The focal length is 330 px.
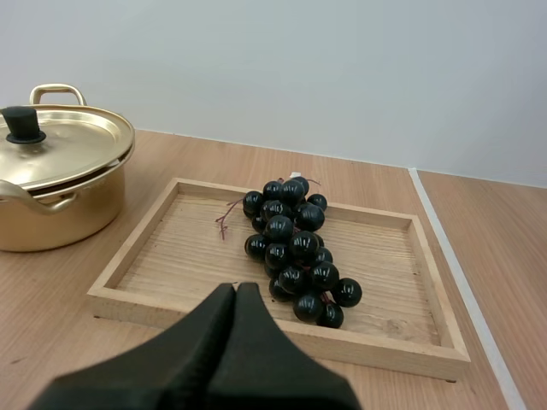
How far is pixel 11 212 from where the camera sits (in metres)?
0.237

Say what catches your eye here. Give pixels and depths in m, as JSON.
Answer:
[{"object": "tray", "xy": [384, 346], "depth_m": 0.217}, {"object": "stem", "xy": [228, 212], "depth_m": 0.335}]

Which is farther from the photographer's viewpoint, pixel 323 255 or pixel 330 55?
pixel 330 55

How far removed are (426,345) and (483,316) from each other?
0.290ft

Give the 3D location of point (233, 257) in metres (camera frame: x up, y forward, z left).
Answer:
(-0.043, 0.289, 0.038)

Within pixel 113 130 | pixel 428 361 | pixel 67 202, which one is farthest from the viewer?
pixel 113 130

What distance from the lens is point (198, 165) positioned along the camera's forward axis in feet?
1.398

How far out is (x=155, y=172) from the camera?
401 millimetres

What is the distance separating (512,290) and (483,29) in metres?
0.282

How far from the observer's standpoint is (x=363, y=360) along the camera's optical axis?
0.226m

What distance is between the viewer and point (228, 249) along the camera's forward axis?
0.971 feet

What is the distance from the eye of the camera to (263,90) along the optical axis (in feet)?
1.434

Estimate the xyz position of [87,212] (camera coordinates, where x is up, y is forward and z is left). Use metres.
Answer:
(-0.003, 0.279, 0.161)

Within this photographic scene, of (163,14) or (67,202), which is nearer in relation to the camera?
(67,202)

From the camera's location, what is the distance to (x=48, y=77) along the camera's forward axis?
0.461 m

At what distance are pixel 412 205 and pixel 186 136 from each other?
32.7cm

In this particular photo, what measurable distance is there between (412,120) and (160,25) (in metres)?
0.342

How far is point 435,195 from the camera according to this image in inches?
16.68
